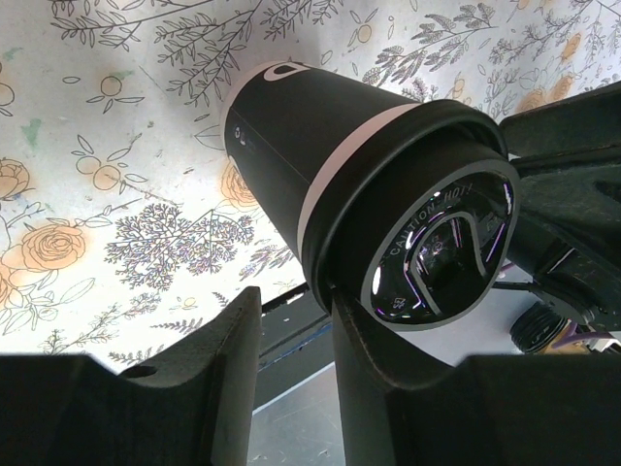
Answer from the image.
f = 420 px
Say the depth of the point at (46,325).
[A] 215 mm
[B] 138 mm
[C] 336 mm
A
So how far away from us is the point at (202,89) in this picture?
[A] 193 mm
[B] 380 mm
A
From the camera's point of view, which is nearer: the point at (158,63) or the point at (449,260)?
[A] the point at (449,260)
[B] the point at (158,63)
A
What depth would a depth sensor at the camera report for the point at (427,345)?
[A] 254 mm
[B] 1136 mm
[C] 537 mm
C
Judging from the image, how far is the point at (150,167) from the point at (225,90)?
[A] 24 mm
[B] 112 mm
[C] 51 mm
C
